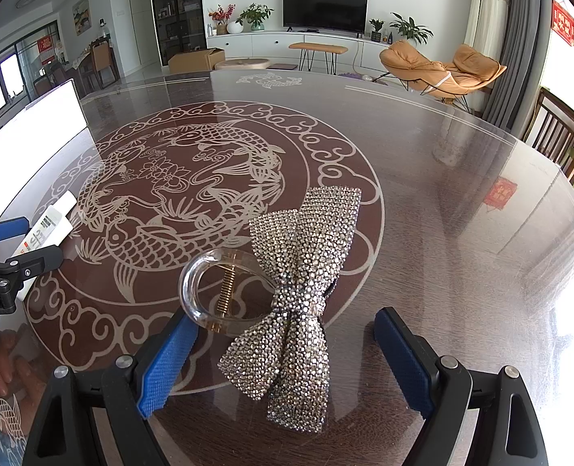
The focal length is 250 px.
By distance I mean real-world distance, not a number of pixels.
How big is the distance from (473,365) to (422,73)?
5.565 ft

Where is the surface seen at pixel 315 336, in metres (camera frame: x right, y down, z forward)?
(0.010, 0.036, 0.082)

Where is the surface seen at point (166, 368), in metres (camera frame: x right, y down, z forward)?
(-0.044, 0.049, 0.073)

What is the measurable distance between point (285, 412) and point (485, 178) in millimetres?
290

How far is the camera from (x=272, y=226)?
10.8cm

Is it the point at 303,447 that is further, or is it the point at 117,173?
the point at 117,173

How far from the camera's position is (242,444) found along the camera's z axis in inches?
3.10

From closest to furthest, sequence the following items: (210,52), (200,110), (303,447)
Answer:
(303,447)
(200,110)
(210,52)

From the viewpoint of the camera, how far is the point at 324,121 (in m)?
0.257

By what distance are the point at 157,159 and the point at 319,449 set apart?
25.7 cm

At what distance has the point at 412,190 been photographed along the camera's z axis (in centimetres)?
18.5

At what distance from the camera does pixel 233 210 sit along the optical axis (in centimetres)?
16.7

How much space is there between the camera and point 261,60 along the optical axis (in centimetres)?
224.3

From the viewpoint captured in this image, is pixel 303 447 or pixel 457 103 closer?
pixel 303 447

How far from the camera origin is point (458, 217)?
0.167 meters

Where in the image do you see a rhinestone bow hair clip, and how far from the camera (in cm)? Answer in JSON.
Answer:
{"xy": [300, 301], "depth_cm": 8.7}

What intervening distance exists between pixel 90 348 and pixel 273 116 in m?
0.276

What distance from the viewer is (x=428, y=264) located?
14.0 centimetres

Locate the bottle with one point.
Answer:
[47, 228]
